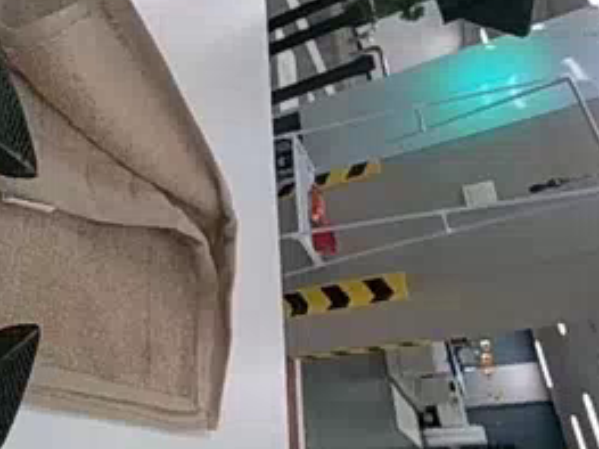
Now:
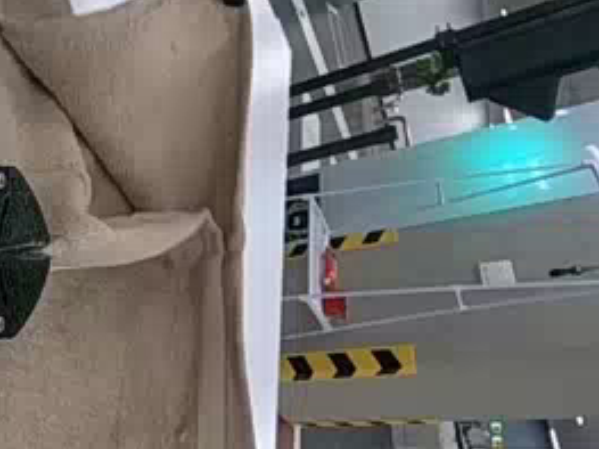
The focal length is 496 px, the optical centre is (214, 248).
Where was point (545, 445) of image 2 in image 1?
[531, 357]
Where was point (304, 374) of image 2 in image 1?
[300, 309]
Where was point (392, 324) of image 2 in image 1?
[382, 253]
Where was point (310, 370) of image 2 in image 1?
[306, 304]
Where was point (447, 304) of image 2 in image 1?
[434, 228]
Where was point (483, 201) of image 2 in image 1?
[463, 124]
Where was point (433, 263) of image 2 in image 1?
[418, 190]
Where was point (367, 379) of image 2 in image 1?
[362, 308]
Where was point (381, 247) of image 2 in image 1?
[365, 179]
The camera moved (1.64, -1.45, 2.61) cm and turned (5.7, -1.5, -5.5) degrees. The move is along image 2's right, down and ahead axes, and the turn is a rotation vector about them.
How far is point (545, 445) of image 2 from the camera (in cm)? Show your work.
Same point in image 1: (531, 357)
Lens distortion: small
Corrected for the turn = (531, 357) rotated by (-5.7, 1.5, 5.5) degrees = (545, 445)
Shift in x = 545 − 545 = 0 px, too small to triangulate
Estimated depth ≈ 1161.7 cm
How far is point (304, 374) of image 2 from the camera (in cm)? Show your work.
Same point in image 1: (300, 309)
Lens distortion: small
Corrected for the turn = (300, 309) rotated by (-5.7, 1.5, 5.5) degrees = (306, 369)
Shift in y = 369 − 374 = -5 px, too small to triangulate
Estimated depth ≈ 222.6 cm
